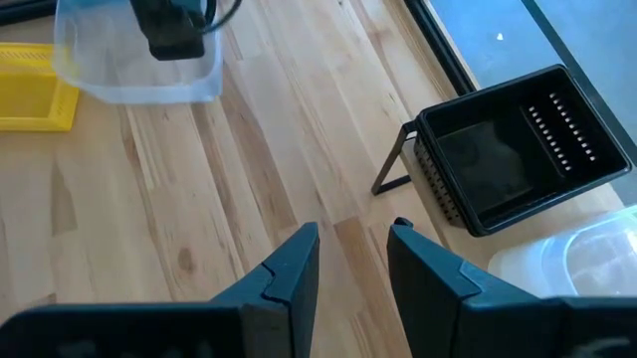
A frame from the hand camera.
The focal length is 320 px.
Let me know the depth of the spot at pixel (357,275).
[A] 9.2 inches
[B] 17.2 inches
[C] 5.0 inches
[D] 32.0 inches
B
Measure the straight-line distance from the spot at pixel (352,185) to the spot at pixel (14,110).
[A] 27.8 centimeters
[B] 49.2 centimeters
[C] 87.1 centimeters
B
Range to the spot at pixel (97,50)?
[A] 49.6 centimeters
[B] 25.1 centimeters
A
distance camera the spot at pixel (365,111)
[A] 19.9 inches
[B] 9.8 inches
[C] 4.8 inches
A
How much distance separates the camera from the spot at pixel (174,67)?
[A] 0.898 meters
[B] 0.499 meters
B
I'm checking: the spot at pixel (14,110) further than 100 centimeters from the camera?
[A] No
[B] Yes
A
